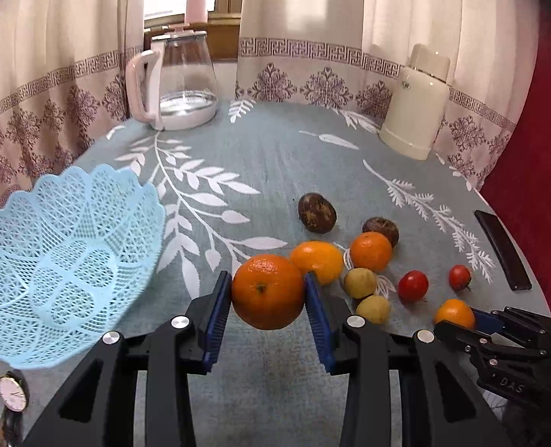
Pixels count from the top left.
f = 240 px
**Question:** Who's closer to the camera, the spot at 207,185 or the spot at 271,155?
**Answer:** The spot at 207,185

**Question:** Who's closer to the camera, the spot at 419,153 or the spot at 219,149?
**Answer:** The spot at 219,149

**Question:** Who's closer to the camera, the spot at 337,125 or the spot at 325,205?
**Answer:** The spot at 325,205

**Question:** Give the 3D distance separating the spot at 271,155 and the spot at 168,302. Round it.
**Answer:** 25 cm

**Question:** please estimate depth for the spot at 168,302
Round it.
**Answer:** 16 cm

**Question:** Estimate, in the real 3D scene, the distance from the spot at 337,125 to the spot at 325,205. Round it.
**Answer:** 31 cm

